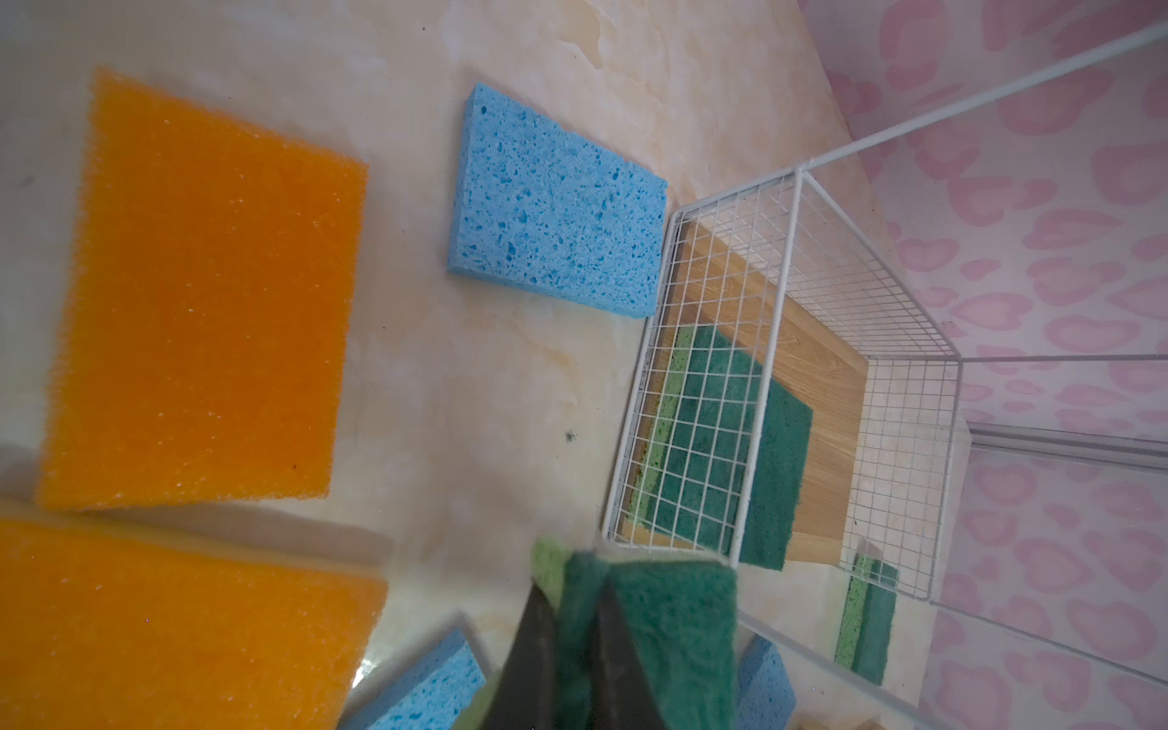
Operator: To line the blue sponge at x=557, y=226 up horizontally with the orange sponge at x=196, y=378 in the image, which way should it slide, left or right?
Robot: left
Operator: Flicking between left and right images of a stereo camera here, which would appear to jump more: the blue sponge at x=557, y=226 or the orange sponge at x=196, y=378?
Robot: the orange sponge
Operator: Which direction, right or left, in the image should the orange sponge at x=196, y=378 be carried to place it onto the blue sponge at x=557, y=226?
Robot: right
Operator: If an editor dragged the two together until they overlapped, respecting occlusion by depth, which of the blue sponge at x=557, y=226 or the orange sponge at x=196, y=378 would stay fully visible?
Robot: the orange sponge
